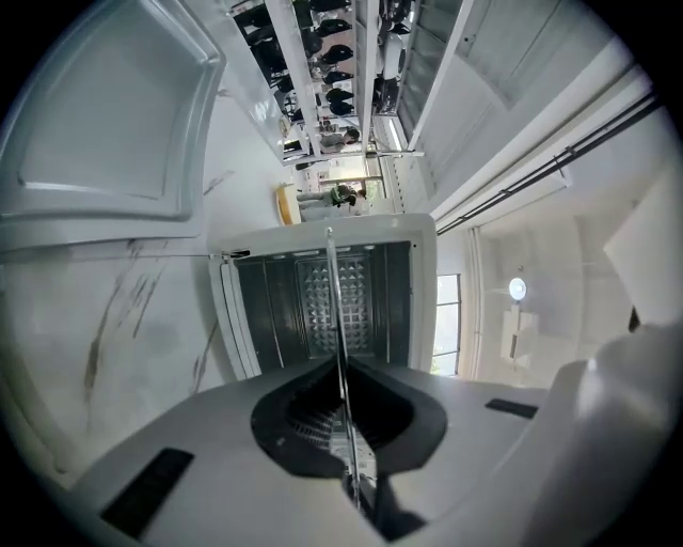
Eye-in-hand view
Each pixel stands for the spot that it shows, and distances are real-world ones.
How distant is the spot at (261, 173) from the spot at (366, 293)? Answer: Somewhere around 396 millimeters.
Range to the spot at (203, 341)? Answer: 151 millimeters or so.
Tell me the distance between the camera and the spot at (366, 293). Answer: Somewhere near 428 millimeters.
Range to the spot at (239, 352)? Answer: 179 millimeters from the camera.
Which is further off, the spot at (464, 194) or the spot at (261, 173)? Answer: The spot at (464, 194) is farther.
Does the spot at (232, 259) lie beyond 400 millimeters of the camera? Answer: No.
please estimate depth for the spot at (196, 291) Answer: The depth is 153 millimeters.
